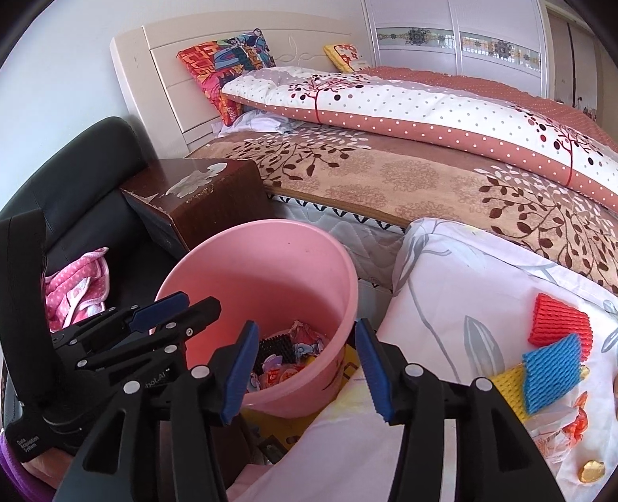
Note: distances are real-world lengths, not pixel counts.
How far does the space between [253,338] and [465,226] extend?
0.294 m

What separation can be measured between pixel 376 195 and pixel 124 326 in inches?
14.41

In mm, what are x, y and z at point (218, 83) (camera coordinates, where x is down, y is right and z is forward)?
(-606, -318, 678)

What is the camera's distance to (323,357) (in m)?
0.164

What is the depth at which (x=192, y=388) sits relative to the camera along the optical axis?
63 mm

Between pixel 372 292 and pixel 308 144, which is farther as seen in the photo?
pixel 308 144

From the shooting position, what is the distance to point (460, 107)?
36.6 cm

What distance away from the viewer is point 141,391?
0.191ft

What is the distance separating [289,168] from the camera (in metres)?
0.477

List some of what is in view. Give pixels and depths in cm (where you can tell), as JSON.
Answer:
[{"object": "white floral sheet", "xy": [461, 281], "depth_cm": 22.6}, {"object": "pink dotted cloth", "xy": [75, 286]}, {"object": "brown leaf-print blanket", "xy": [390, 174], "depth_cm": 38.9}, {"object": "black leather-look seat", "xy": [77, 170]}, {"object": "clear wrapper", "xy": [560, 429]}, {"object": "dotted quilt", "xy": [429, 110], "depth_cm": 40.5}]

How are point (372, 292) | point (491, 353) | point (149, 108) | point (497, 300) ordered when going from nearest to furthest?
point (491, 353)
point (497, 300)
point (372, 292)
point (149, 108)

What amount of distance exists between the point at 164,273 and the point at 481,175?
709 mm

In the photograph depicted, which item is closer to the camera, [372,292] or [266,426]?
[266,426]

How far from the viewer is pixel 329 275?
295 mm

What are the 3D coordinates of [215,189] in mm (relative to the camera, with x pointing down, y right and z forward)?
(-98, -146, 356)

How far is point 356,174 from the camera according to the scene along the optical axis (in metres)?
0.409

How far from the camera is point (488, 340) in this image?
0.174m

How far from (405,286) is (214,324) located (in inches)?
10.40
